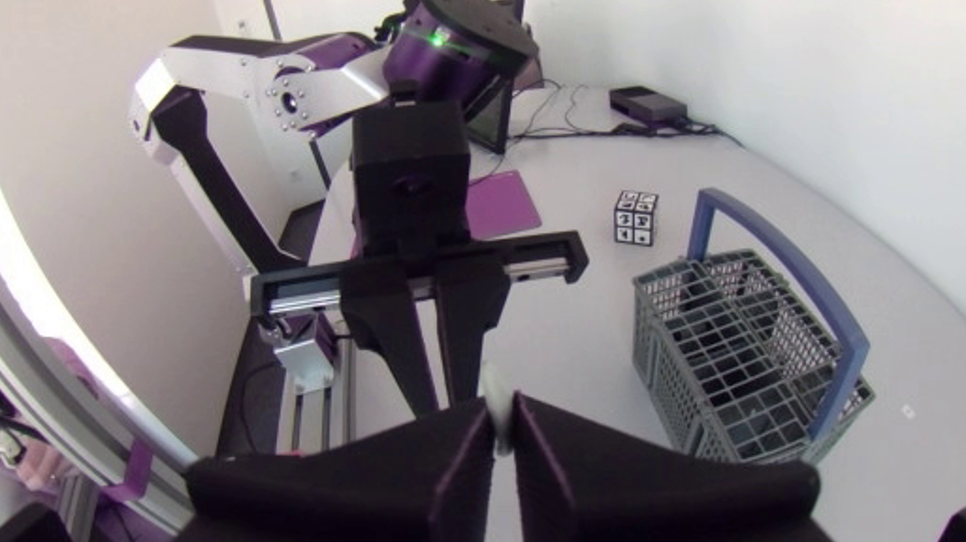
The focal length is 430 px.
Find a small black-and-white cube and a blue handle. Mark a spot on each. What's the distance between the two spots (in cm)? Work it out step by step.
Small black-and-white cube: pixel (637, 219), depth ≈ 61.7 cm
Blue handle: pixel (838, 322), depth ≈ 20.5 cm
Gap across the image ≈ 12.7 cm
Depth gap = 61.7 − 20.5 = 41.2 cm
Straight-line distance = √(gap across the image² + depth gap²) = √(12.7² + 41.2²) = 43.1 cm
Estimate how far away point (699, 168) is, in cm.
81.7
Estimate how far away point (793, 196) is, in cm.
68.8
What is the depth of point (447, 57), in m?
0.174
